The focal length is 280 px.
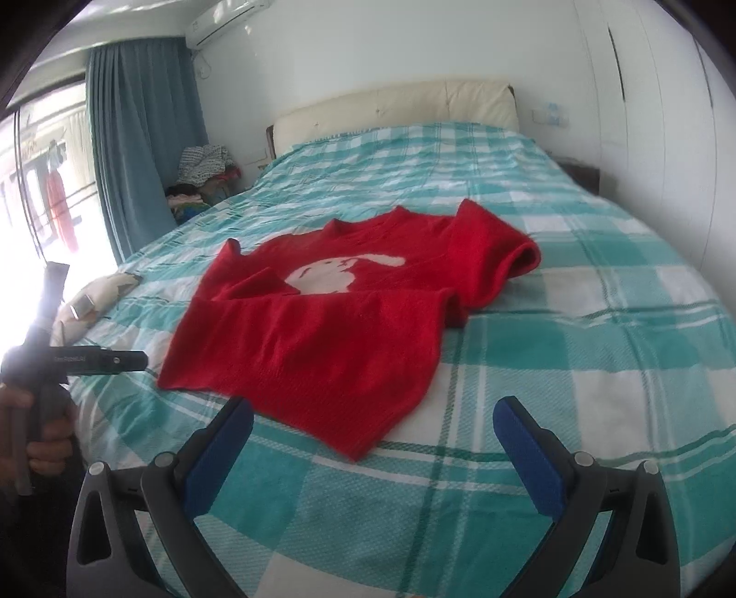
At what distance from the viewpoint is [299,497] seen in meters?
0.146

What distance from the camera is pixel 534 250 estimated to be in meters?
0.244

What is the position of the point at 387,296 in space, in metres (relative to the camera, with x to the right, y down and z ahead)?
(0.014, -0.019, 0.258)

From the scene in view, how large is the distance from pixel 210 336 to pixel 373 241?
27.9 cm

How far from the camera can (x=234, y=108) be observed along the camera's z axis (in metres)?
1.748

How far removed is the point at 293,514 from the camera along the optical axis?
137mm

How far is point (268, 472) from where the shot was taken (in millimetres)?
163

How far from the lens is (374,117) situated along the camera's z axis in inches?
55.60

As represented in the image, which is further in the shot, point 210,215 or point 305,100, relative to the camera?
point 305,100

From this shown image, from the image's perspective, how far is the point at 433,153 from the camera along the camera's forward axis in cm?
118.2

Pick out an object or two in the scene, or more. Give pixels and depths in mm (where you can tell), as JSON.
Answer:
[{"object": "blue curtain", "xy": [142, 138]}, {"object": "headboard", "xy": [396, 110], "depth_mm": 1364}]

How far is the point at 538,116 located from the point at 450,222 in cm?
172.5

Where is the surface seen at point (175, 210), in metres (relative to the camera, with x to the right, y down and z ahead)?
(-1.556, -0.838, 1.722)

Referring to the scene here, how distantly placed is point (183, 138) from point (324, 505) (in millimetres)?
2878

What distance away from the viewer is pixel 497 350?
0.213 meters

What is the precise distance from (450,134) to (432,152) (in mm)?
217

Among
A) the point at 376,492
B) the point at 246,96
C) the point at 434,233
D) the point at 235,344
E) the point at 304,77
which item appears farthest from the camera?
the point at 246,96

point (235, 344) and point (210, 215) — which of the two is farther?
point (210, 215)
